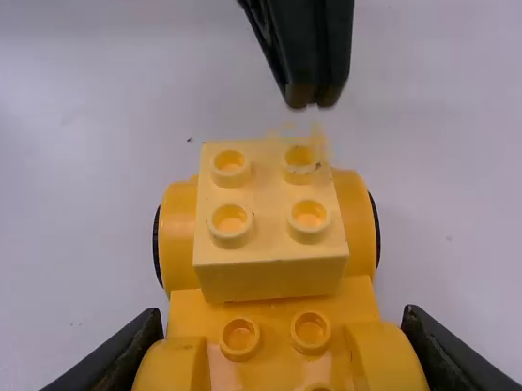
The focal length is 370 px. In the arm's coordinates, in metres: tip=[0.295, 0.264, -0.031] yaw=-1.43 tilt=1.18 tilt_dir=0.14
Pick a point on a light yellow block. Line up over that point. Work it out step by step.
Light yellow block: pixel (271, 241)
Going straight down, the gripper lands at: (284, 328)
Error right in the image ≈ -0.003 m
Error up in the image ≈ 0.007 m
Image right, in the arm's axes = (cos(yaw), sin(yaw)) = (cos(-1.43), sin(-1.43)) = (0.140, -0.990)
Image up, in the arm's axes = (-sin(yaw), cos(yaw)) = (0.990, 0.140)
Move = error right · image right + error up · image up = -0.003 · (0.140, -0.990) + 0.007 · (0.990, 0.140) = (0.007, 0.004) m
New position = tip + move = (0.295, 0.264) + (0.007, 0.004) = (0.302, 0.268) m
Distance to move = √(0.007² + 0.004²) = 0.008 m
Lined up to begin with (within 0.02 m)? 0.008 < 0.02, so yes
